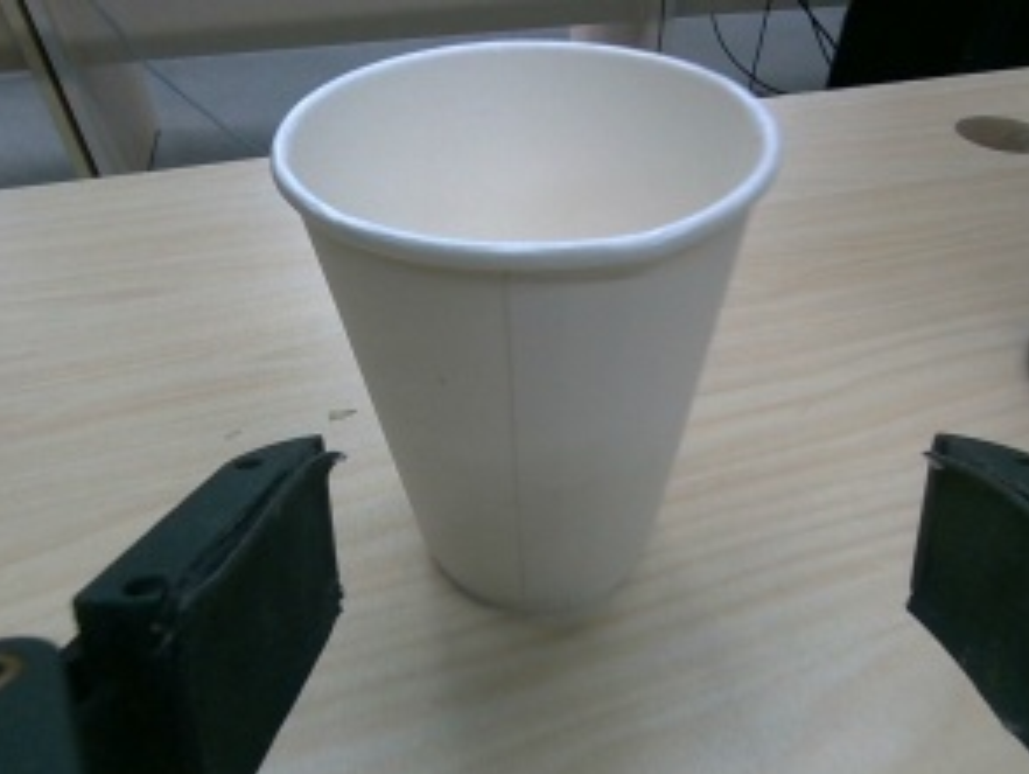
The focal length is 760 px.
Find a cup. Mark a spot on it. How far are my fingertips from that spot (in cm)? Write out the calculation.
Where the fingertips would meet: at (631, 471), depth ≈ 11.4 cm
Cup: at (526, 330), depth ≈ 11.4 cm
Forward = object depth - fingertip depth = 11.4 - 11.4 = 0.0 cm
Right of the fingertips ≈ -1.6 cm
Down from the fingertips ≈ -2.1 cm
Straight-line distance = sqrt(forward^2 + right^2 + down^2) = sqrt(0.0^2 + (-1.6)^2 + (-2.1)^2) = 2.6 cm
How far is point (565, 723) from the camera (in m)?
0.165
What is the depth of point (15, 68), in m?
1.376
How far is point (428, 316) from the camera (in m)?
0.116
